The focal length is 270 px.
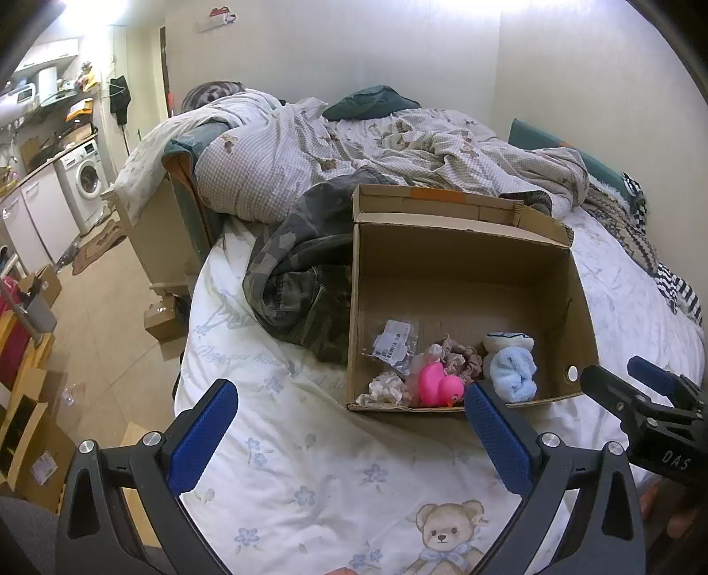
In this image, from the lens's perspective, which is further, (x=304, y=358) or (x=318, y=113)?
(x=318, y=113)

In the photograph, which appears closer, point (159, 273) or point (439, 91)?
point (159, 273)

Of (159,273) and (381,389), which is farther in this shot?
(159,273)

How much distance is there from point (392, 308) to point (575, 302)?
24.5 cm

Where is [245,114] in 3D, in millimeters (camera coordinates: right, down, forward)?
(-326, -578, 653)

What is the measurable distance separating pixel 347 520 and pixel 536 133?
1.706m

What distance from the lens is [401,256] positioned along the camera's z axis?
0.324m

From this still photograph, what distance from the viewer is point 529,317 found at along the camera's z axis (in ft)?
1.098

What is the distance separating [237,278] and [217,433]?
370 millimetres

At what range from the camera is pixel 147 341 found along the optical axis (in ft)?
2.868

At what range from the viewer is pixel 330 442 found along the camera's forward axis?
251 mm

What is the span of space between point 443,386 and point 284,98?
1647 mm

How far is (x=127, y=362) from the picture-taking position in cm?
80.2

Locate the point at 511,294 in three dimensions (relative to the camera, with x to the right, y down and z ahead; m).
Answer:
(0.237, -0.010, 0.353)

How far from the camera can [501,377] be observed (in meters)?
0.251

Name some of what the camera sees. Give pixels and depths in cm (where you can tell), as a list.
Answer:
- white printed sheet (310, 465): 23.4 cm
- light blue fluffy cloth (513, 374): 24.6 cm
- camouflage garment (301, 274): 34.3 cm
- clear packet (394, 343)
- pink duck (438, 384): 25.5 cm
- open cardboard box (465, 266): 33.0 cm

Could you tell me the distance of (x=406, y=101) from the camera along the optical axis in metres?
1.209

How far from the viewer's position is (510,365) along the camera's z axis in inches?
9.95
